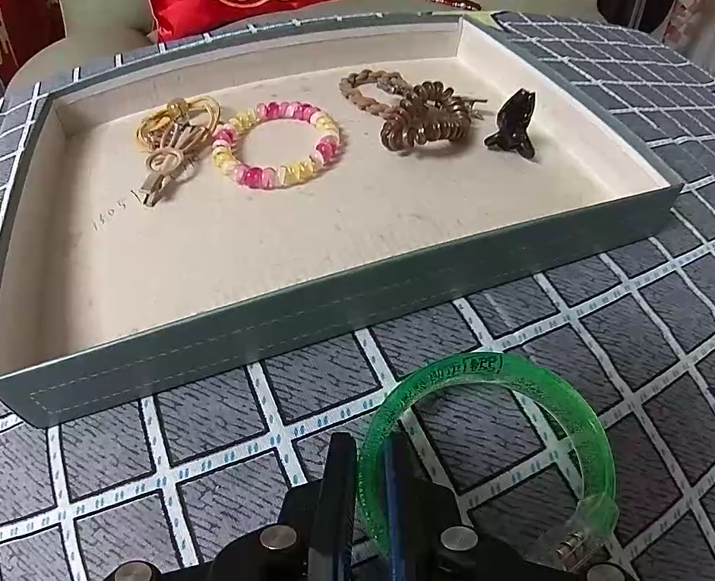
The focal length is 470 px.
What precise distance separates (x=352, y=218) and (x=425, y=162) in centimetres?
5.5

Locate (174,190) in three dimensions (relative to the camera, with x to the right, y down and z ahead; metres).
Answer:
(-0.086, -0.048, 0.206)

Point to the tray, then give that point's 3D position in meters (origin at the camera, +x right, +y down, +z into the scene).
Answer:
[336,301], at (-0.006, 0.003, 0.142)

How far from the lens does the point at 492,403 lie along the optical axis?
146 millimetres

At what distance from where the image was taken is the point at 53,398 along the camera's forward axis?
123 millimetres

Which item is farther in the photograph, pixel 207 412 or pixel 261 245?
pixel 261 245

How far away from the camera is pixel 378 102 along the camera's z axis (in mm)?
249

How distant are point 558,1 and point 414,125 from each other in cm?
70.9

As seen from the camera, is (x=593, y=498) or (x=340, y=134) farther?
(x=340, y=134)

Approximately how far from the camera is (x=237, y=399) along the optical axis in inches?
5.73

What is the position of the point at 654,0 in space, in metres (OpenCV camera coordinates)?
(1.130, -1.162, 1.292)

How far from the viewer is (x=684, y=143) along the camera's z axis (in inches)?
10.75

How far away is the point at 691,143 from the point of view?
0.902 ft

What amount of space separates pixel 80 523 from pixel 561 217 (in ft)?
0.629

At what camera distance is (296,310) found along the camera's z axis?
5.44 inches

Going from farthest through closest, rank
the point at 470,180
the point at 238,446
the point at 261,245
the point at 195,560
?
the point at 470,180, the point at 261,245, the point at 238,446, the point at 195,560

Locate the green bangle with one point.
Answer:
[488,451]

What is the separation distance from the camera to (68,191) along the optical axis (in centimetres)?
21.0

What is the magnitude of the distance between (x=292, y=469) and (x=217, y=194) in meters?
0.129

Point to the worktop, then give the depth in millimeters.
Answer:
(633, 301), 176 millimeters
